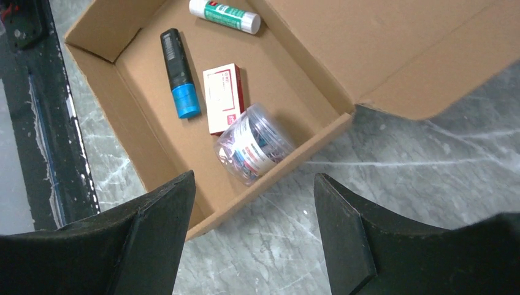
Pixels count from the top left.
1. Gripper aimed at the box at (x=222, y=81), within 3 cm?
Nope
2. Compute the distance from the fingertips to the marker at (x=178, y=67). Answer in cm. Just the number.
20.2
3. Along the direction of approach, how far does the glue stick at (x=244, y=21) lie ahead of the tips, in cm? Just the number.
18.8
4. Left/right offset of the glue stick at (x=244, y=21) with respect to the end effector, in cm?
left 1.6
